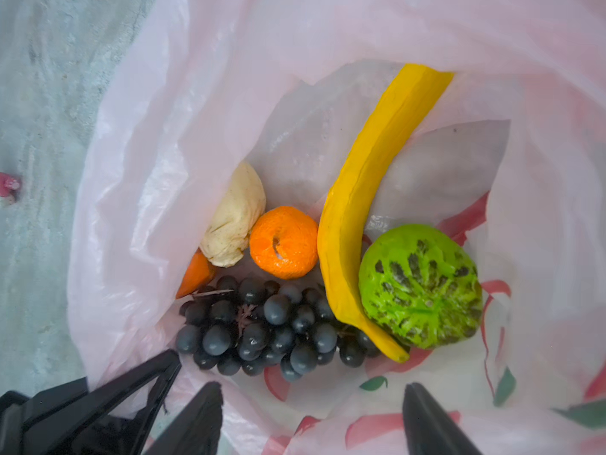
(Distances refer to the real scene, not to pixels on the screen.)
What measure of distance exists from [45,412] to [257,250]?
0.487 feet

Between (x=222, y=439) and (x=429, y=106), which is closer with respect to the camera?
(x=429, y=106)

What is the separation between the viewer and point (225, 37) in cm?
9.5

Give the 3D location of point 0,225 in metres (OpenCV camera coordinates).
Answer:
(-0.419, -0.003, 0.413)

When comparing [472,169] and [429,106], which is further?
[472,169]

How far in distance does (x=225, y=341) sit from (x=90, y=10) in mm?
384

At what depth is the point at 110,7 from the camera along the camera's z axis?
12.90 inches

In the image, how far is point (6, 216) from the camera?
1.336 feet

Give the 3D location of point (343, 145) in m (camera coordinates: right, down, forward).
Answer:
(0.032, -0.060, 0.228)

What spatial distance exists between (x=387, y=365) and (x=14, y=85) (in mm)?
552

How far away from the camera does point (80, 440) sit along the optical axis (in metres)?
0.170

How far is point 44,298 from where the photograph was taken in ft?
1.232

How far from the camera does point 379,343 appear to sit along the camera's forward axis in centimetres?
16.6

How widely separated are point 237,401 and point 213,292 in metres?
0.075

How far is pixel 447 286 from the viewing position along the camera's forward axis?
144 millimetres

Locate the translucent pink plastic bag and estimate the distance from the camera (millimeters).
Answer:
[133, 164], 114 millimeters

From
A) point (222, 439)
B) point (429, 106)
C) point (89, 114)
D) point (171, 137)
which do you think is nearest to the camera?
point (171, 137)

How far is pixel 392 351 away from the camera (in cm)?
16.3
